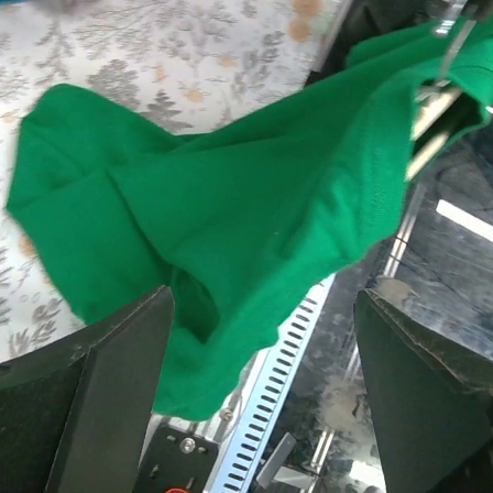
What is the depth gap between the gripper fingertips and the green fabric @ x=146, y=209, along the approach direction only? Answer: about 21.1 centimeters
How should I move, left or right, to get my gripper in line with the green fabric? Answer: left
